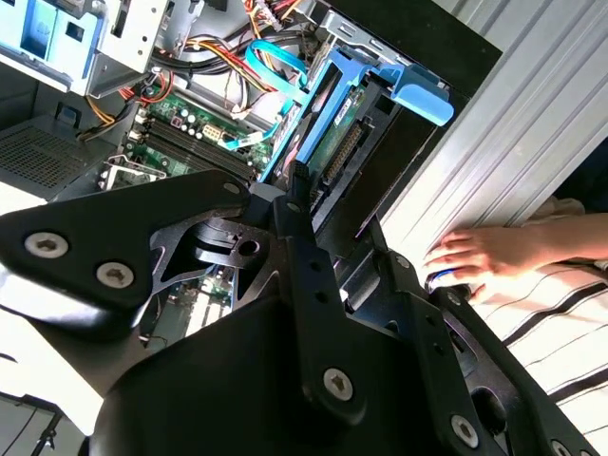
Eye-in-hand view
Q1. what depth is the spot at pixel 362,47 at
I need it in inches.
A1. 10.4 in

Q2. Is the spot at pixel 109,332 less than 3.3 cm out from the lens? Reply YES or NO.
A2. NO

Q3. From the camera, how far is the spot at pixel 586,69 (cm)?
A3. 42.8 cm

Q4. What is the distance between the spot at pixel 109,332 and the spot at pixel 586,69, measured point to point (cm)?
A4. 54.9 cm

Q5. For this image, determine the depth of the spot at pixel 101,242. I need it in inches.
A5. 2.9 in

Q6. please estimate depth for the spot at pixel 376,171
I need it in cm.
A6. 14.3 cm

